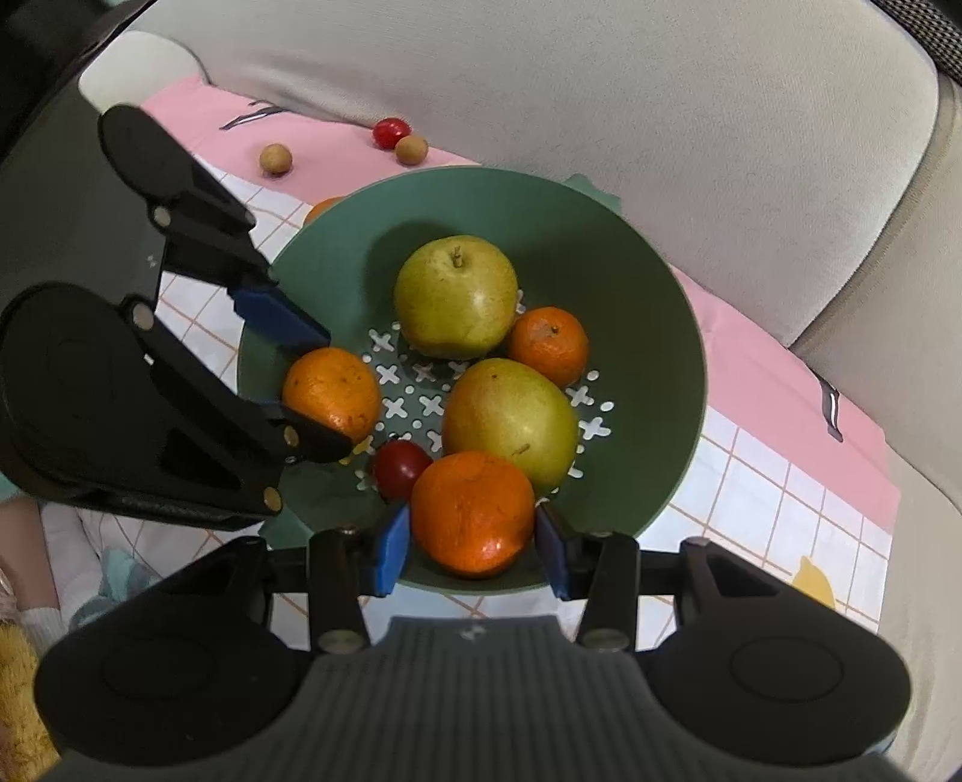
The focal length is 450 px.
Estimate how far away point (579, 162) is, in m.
0.299
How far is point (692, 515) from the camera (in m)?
0.226
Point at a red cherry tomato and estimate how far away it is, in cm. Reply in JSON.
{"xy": [389, 131], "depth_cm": 31.9}
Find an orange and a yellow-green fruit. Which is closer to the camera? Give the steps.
Orange: at (472, 503), depth ≈ 13.5 cm
Yellow-green fruit: at (505, 411), depth ≈ 18.3 cm
Compare the depths: 13.5 < 18.3
Answer: orange
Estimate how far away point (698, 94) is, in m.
0.224
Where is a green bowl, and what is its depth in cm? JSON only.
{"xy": [576, 256], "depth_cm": 22.4}
